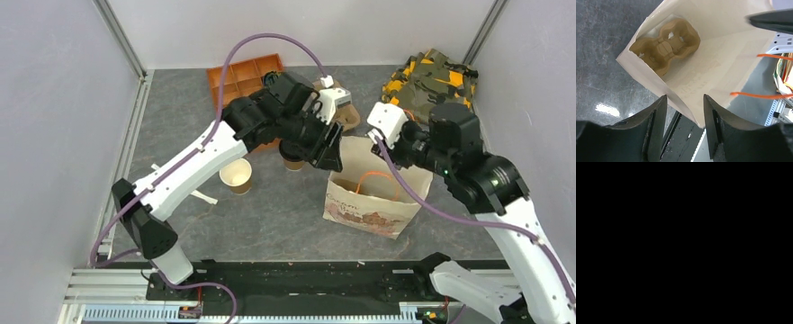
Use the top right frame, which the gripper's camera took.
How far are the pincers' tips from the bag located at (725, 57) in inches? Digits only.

6.5

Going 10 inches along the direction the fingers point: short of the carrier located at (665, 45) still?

nope

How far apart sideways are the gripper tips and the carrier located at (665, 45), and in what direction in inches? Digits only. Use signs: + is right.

-2.0

